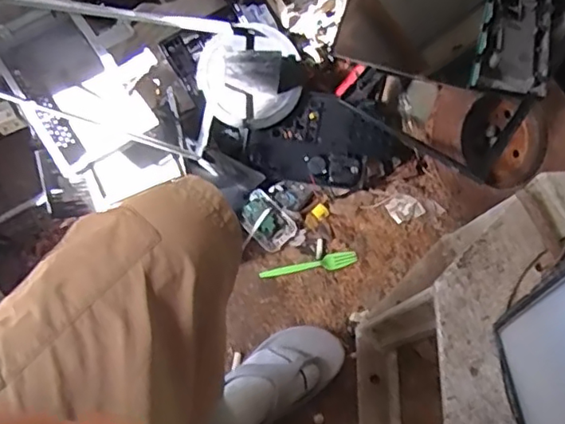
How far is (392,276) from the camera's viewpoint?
0.94m

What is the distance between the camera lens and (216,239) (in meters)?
0.47

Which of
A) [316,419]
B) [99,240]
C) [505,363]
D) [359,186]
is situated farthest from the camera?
[359,186]

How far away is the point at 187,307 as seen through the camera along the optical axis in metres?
0.45

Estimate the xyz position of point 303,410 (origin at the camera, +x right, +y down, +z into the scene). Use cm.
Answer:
(3.1, 29.5, 87.1)

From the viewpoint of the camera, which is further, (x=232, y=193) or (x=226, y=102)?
(x=232, y=193)

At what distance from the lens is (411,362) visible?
2.887ft

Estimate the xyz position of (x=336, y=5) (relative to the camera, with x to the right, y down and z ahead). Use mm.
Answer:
(96, -367, 1039)

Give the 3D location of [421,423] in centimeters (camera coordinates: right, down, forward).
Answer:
(20.6, 31.3, 86.4)

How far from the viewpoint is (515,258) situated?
1.876 ft

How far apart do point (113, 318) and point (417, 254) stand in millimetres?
618

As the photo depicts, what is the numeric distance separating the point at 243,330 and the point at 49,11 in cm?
58.7

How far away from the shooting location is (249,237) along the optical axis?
0.96 meters

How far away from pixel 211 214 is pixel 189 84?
539mm

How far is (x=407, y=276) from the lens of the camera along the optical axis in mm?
933

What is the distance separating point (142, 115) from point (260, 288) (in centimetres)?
32.4

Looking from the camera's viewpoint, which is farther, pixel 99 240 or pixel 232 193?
pixel 232 193

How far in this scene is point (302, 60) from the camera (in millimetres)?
965

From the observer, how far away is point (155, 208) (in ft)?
1.53

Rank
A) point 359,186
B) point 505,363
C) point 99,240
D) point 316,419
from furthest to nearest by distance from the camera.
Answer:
1. point 359,186
2. point 316,419
3. point 505,363
4. point 99,240

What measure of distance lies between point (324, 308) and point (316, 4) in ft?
1.74

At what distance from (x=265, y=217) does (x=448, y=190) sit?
0.29m
